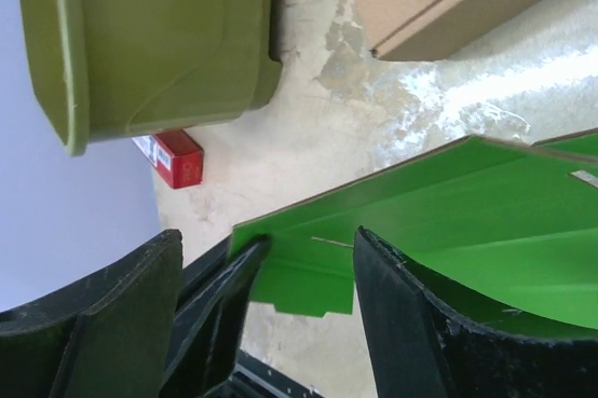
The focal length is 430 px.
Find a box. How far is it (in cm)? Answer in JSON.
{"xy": [171, 151], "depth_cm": 51.1}
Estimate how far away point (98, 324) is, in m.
0.078
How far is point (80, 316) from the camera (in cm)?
7.3
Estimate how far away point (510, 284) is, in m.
0.195
